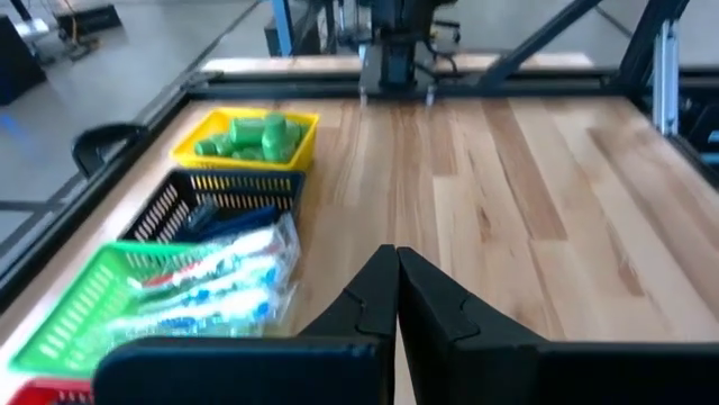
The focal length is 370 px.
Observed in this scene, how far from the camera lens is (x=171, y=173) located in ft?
1.307

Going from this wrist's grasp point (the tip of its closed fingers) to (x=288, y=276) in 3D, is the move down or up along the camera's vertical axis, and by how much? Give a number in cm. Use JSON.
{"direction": "down", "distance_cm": 3.0}

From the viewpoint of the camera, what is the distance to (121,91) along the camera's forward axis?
283.8 centimetres

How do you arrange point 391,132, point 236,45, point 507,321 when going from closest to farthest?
point 507,321
point 391,132
point 236,45

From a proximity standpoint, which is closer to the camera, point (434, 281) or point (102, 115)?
point (434, 281)

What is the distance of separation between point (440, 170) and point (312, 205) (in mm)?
169

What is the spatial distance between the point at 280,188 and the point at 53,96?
3.507 meters

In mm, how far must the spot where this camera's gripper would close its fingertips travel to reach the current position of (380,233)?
284

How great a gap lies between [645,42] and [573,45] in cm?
243.2

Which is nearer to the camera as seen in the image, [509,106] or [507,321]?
[507,321]

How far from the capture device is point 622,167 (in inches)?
17.87

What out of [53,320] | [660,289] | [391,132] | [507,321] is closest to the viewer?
[507,321]

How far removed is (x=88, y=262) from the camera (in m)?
0.305

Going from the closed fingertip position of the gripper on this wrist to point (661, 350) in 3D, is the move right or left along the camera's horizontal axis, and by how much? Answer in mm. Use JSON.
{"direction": "right", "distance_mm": 19}

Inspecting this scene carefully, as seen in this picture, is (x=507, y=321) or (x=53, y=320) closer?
(x=507, y=321)

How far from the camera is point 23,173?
207.9 cm

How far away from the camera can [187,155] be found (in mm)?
413

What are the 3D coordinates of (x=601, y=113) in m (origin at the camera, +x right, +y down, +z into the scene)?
(0.366, -0.142, 0.551)

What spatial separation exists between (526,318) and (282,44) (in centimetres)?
167.3

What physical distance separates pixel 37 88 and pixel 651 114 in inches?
159.69

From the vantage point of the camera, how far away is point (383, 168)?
1.570 ft

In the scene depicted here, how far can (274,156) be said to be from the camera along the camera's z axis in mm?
399

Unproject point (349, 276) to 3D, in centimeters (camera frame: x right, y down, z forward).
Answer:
(-1.2, 6.8, 35.4)

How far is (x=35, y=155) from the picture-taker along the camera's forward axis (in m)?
2.207

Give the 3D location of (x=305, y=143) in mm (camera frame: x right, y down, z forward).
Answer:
(-66, -73, 426)

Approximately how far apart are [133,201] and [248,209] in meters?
0.160

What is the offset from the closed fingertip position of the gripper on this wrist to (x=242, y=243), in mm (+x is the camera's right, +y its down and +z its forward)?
(-104, 10, 176)
